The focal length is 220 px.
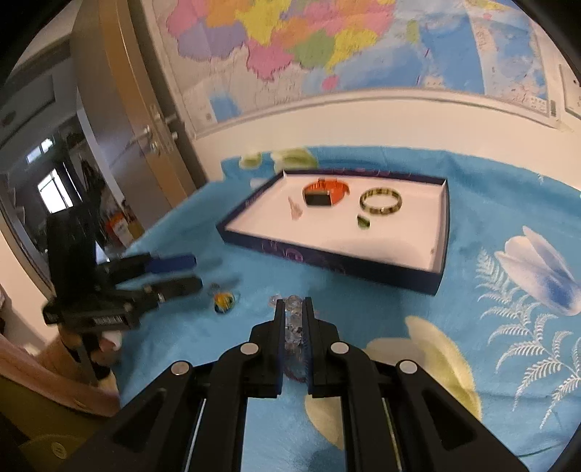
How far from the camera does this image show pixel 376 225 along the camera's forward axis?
0.866 feet

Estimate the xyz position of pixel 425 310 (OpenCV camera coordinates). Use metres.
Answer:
(0.117, 0.052, 0.166)

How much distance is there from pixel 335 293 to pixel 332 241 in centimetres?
7.7

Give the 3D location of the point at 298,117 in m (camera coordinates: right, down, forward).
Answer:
(0.014, -0.281, 0.408)

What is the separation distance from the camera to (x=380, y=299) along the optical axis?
190 mm

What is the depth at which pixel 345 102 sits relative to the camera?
1.100 ft

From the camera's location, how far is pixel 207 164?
693 mm

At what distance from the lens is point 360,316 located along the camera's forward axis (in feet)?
0.604

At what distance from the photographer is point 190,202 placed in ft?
1.715

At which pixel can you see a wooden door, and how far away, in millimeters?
(145,120), 471 millimeters

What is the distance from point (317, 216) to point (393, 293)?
0.164 m

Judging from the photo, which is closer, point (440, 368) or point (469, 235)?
point (440, 368)

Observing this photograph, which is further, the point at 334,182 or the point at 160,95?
the point at 160,95

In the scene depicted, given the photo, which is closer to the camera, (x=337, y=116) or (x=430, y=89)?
(x=430, y=89)

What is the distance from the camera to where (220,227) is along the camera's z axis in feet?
1.055

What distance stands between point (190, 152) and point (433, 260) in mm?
782

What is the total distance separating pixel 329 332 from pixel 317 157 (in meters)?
0.412

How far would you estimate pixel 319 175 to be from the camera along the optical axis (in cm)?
37.5

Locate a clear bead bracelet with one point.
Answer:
(292, 320)
